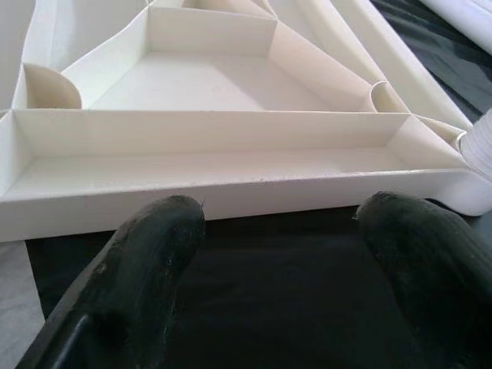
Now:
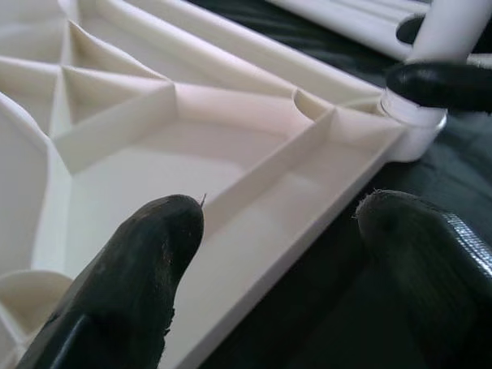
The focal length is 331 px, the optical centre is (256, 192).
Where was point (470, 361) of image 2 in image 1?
on the gripper
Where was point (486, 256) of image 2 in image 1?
on the gripper
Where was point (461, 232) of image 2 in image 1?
on the gripper
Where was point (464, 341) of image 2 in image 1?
on the gripper
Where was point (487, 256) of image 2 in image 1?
on the gripper
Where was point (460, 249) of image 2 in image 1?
on the gripper
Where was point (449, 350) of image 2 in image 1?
on the gripper
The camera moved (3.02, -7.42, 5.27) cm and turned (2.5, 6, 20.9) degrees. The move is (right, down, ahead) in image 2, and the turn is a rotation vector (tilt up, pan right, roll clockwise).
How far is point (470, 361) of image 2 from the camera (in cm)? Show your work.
Match in image 1: it moves with the camera, so can't triangulate
Depth ≈ 6.2 cm
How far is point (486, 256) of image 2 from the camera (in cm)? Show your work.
Match in image 1: it moves with the camera, so can't triangulate
Depth ≈ 6.3 cm
